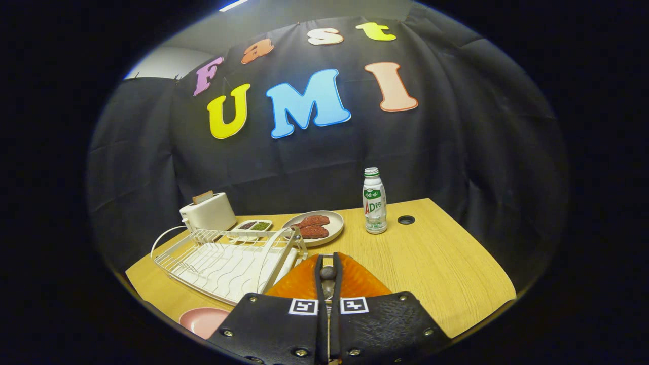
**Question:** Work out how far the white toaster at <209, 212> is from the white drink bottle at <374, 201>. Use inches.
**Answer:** 23 inches

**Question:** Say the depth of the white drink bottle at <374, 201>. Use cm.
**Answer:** 40 centimetres

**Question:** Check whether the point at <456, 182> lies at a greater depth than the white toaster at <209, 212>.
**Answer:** yes

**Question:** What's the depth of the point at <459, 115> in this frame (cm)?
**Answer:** 47 centimetres

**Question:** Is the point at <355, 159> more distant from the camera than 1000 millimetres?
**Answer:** no

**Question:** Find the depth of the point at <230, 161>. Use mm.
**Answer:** 684 millimetres

